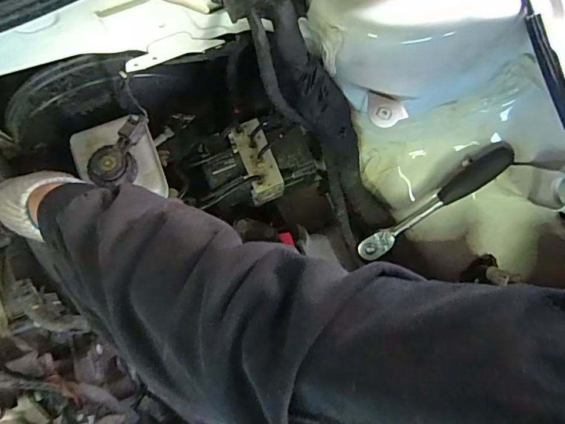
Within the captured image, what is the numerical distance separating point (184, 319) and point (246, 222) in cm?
46.0

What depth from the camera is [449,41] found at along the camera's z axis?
1.282 ft

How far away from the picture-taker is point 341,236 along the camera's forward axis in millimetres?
559

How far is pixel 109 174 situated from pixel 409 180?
343 mm

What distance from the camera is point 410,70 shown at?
0.413 meters

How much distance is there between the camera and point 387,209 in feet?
1.861

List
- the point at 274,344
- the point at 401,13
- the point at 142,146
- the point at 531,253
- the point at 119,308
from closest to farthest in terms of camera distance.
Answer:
the point at 274,344 < the point at 119,308 < the point at 401,13 < the point at 142,146 < the point at 531,253

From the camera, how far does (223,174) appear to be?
557 millimetres

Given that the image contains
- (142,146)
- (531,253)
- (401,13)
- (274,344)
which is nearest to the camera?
(274,344)

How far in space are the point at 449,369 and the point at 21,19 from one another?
1.134ft

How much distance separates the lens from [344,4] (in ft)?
1.256

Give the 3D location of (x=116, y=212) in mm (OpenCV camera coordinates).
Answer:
(-114, 0, 296)

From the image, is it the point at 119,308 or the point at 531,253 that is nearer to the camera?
the point at 119,308

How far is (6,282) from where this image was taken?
1.346ft

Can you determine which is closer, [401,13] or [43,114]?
[401,13]

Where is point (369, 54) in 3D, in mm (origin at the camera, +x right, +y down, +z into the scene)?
(79, -144, 402)

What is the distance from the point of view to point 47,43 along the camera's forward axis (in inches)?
15.00

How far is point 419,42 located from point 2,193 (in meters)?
0.412

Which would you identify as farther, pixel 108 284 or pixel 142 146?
pixel 142 146

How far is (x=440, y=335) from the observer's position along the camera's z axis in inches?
6.33

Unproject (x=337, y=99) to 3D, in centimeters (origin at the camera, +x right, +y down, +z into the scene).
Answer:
(5.6, -11.5, 45.1)

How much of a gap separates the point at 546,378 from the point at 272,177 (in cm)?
42.6

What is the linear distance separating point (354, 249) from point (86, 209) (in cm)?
33.3
